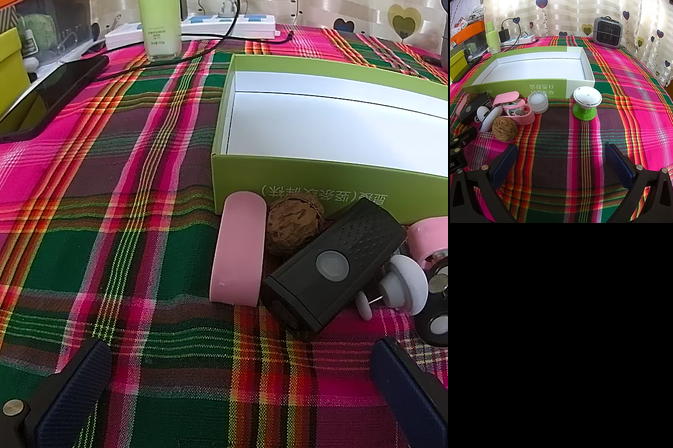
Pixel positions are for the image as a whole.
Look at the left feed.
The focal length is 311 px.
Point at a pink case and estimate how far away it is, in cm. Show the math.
Position in the image: (238, 248)
Endpoints: (216, 245), (263, 251)
Span in the image = sqrt((263 - 216)^2 + (251 - 245)^2) = 47 px
Actual span ≈ 1.8 cm
Depth = focal length * actual span / span in the image = 311 * 1.8 / 47 = 11.9 cm
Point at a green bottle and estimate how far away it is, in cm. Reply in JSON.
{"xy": [160, 2], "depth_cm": 24.6}
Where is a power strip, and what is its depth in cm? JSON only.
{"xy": [190, 30], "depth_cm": 34.8}
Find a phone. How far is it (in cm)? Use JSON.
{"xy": [49, 100], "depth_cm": 23.8}
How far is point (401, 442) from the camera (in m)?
0.087
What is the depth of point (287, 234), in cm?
12.0
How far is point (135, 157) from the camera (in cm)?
18.5
